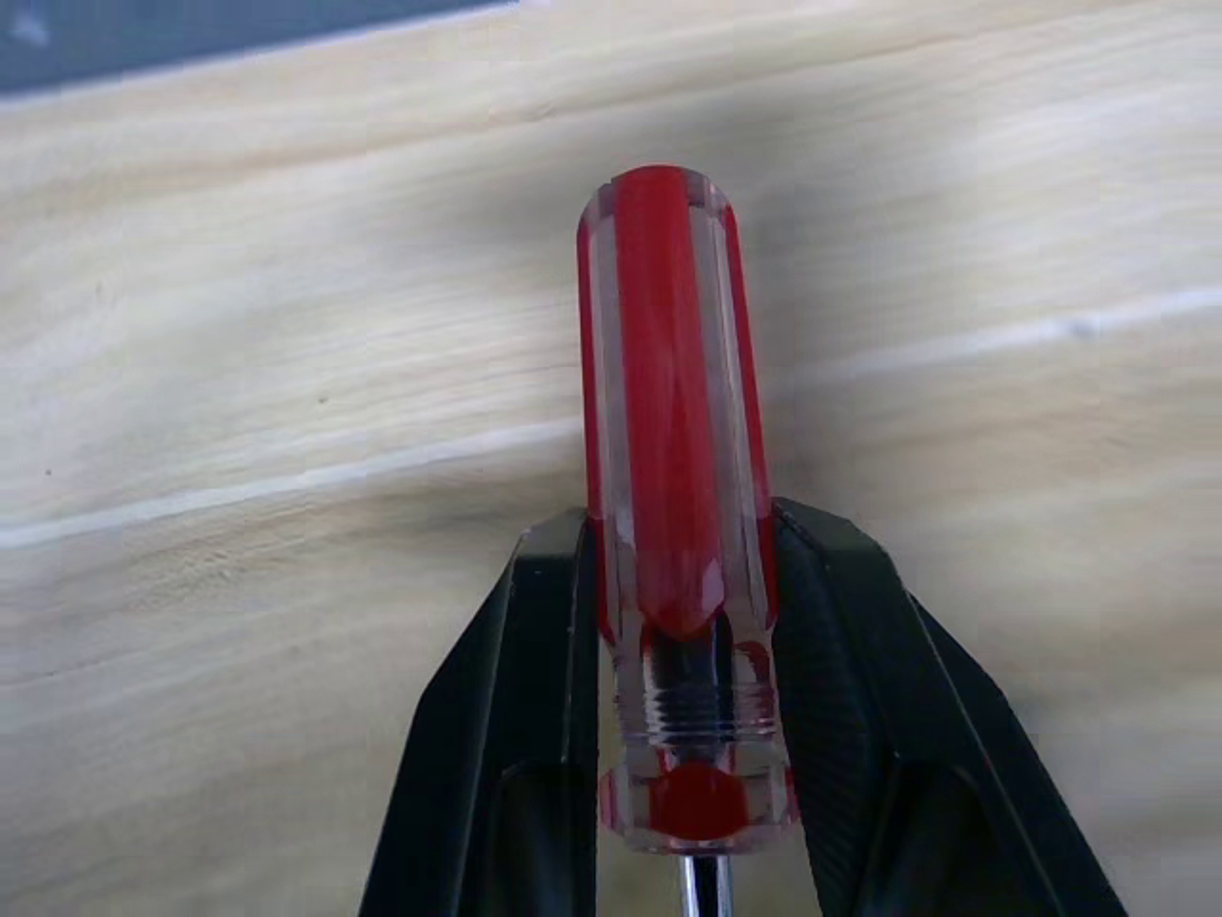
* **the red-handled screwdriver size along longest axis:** 8.5 centimeters.
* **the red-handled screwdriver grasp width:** 2.3 centimeters.
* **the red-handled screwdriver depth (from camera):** 8.9 centimeters.
